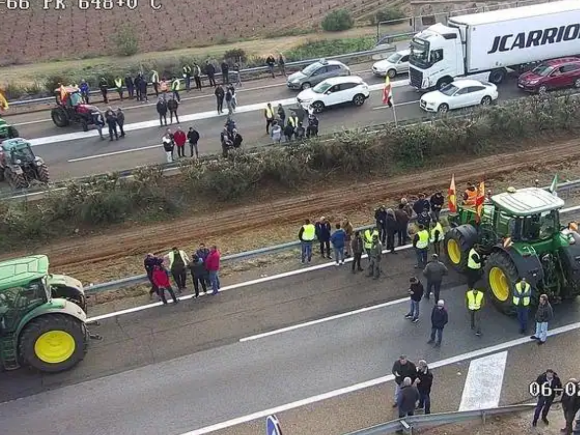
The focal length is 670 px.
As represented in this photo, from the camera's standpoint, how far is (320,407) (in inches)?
482

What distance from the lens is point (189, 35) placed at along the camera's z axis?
44684 millimetres

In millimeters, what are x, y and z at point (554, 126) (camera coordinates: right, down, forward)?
(9792, -3390, 24043)

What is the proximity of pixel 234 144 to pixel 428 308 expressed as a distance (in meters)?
11.2

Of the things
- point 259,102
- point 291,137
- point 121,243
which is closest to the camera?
point 121,243

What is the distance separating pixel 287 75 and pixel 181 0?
21.5 m

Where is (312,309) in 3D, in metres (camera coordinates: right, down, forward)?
(0.51, 2.10, 15.26)

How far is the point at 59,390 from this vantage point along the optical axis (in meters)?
13.3

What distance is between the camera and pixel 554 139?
23.8 metres

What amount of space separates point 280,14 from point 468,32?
873 inches

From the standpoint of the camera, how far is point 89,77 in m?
33.3

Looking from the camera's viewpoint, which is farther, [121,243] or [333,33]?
[333,33]

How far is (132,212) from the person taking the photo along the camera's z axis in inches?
806

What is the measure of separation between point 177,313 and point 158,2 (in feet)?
134

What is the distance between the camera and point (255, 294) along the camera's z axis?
1607 cm

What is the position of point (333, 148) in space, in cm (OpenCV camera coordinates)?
(142, -226, 2183)

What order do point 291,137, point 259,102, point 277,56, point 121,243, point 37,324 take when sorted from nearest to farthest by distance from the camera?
point 37,324 < point 121,243 < point 291,137 < point 259,102 < point 277,56

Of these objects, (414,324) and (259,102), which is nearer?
(414,324)

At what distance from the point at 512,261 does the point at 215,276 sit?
6.79 metres

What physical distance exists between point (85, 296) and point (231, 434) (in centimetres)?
583

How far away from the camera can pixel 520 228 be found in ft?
45.2

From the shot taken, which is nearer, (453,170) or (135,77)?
(453,170)

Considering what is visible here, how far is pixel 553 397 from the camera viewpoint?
10.9 metres
